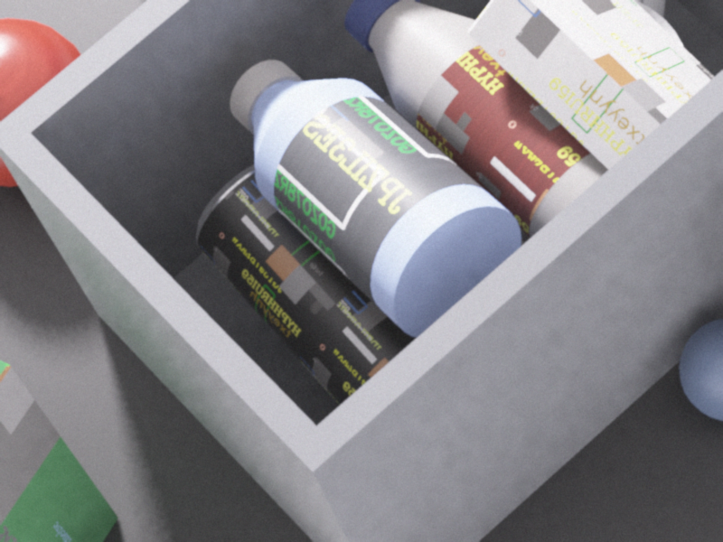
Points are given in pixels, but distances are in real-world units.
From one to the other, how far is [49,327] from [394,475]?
24.5cm

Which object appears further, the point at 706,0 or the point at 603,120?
the point at 706,0

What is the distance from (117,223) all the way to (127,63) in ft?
0.245

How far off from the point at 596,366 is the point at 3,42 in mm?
308

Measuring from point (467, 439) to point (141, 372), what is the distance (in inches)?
7.86

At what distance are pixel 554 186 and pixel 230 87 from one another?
0.163 m

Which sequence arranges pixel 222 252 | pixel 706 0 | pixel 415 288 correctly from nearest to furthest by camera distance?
pixel 415 288, pixel 222 252, pixel 706 0

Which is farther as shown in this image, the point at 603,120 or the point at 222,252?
the point at 222,252

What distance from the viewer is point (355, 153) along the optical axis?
3.471 ft

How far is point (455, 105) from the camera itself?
108.5 centimetres

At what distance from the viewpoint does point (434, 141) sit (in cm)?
110.1

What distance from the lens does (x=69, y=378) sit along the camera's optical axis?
3.994ft

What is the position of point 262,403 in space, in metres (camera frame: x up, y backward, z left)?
(-0.048, -1.007, 0.036)

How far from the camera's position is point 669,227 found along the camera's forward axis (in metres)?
1.066

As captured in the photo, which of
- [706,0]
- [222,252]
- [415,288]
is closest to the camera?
[415,288]

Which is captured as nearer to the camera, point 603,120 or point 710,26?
point 603,120

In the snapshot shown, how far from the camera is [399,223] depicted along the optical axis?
1.034 meters

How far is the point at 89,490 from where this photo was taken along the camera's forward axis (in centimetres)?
114.6

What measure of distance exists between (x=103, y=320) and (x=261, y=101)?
0.165m

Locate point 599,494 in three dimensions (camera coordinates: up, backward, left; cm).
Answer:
(-9.3, -115.1, -9.9)

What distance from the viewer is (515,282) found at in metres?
1.011

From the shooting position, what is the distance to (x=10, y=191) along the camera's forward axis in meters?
1.264

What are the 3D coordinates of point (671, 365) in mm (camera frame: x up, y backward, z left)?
(-40, -1167, -131)
